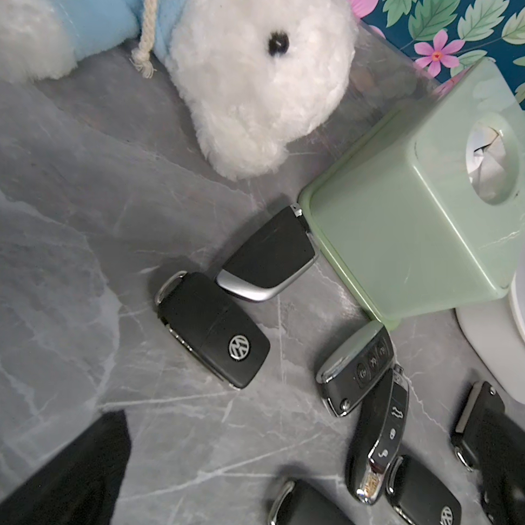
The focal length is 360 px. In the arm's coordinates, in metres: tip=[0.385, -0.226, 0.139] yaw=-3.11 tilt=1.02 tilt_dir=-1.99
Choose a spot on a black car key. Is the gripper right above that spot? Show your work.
Black car key: pixel (203, 317)
Spot straight below the gripper: (173, 411)
Offset right in the image ≈ 0.004 m
Offset up in the image ≈ 0.043 m
Image right, in the arm's axes = (cos(yaw), sin(yaw)) = (cos(-3.11), sin(-3.11)) = (-1.000, -0.032)
Image up, in the arm's axes = (-sin(yaw), cos(yaw)) = (0.032, -1.000)
Move = offset right · image right + offset up · image up = 0.004 · (-1.000, -0.032) + 0.043 · (0.032, -1.000) = (-0.003, -0.043) m
Goal = tip + move = (0.385, -0.226) + (-0.003, -0.043) = (0.382, -0.269) m
Length of the move = √((-0.003)² + (-0.043)²) = 0.043 m
Lined up (within 0.02 m)? 0.043 ≥ 0.02, so no
